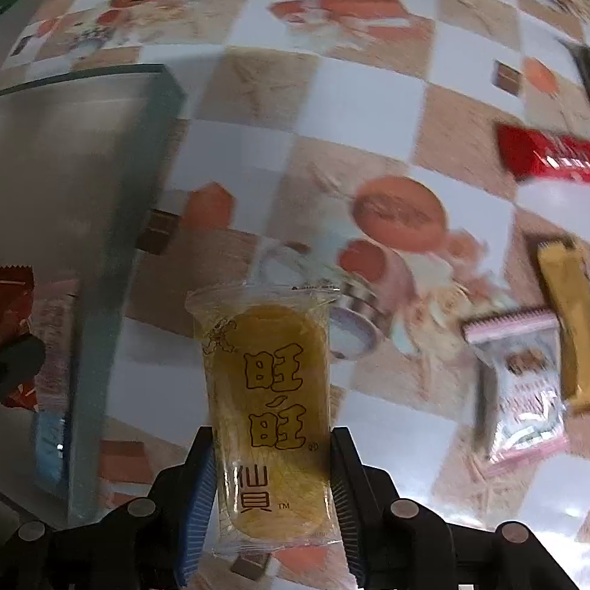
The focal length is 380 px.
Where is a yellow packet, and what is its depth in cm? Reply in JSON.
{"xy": [261, 336], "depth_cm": 10.7}
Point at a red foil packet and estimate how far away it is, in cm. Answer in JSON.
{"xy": [529, 154], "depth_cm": 16.3}
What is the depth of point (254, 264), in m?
0.19
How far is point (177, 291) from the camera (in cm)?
19.5
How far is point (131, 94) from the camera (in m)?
0.20
